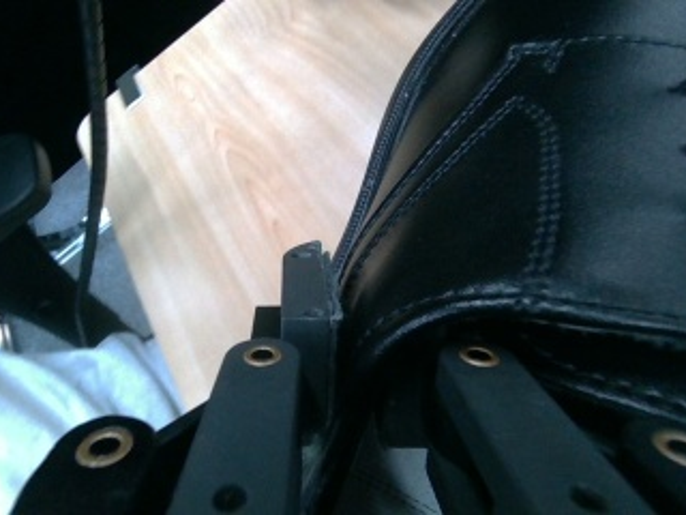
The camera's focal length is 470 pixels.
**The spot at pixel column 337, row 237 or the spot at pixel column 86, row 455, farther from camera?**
the spot at pixel column 337, row 237

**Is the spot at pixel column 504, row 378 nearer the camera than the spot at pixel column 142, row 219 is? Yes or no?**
yes

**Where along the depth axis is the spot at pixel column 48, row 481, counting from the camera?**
about 51 mm

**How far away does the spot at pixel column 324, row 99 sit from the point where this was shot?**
about 379 mm

